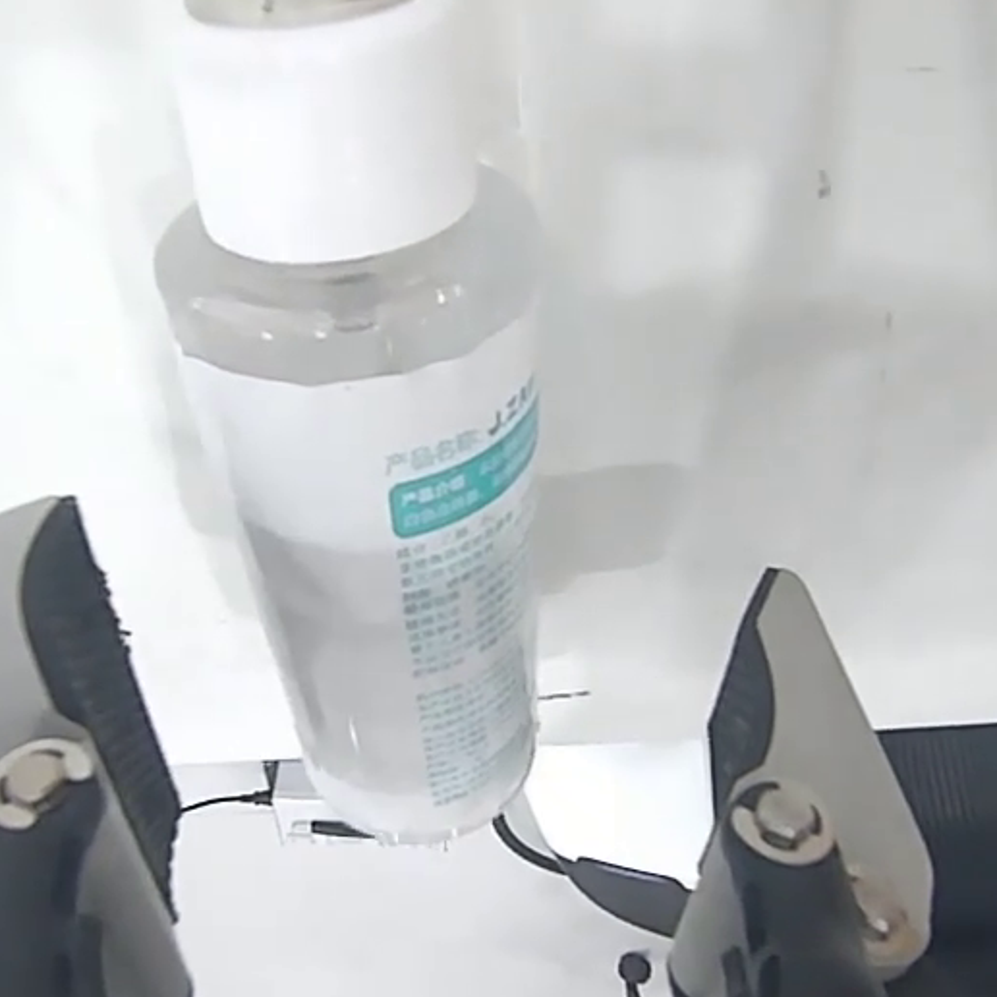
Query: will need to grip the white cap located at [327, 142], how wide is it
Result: About 2.4 cm.
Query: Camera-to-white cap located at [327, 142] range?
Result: About 7.7 cm.
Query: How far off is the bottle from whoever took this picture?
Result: About 8.4 cm.
